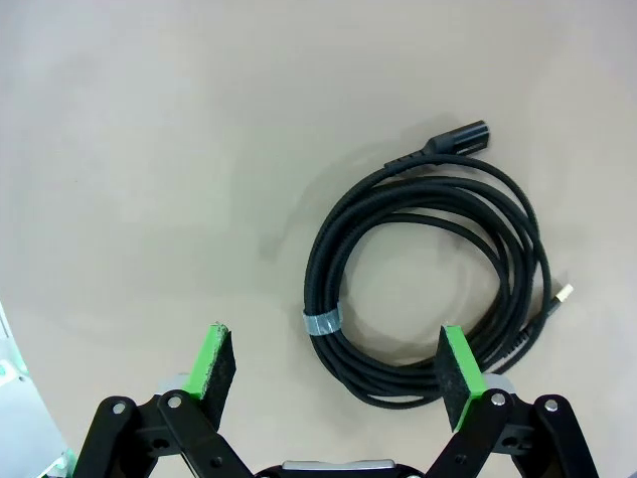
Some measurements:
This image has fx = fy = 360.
> Find the depth of point x=592, y=163.
(1) 5in
(2) 3in
(3) 7in
(3)
> how far point x=277, y=31 from point x=322, y=288
(1) 4in
(2) 5in
(2)
> Say the depth of point x=494, y=351.
(1) 7in
(2) 12in
(1)
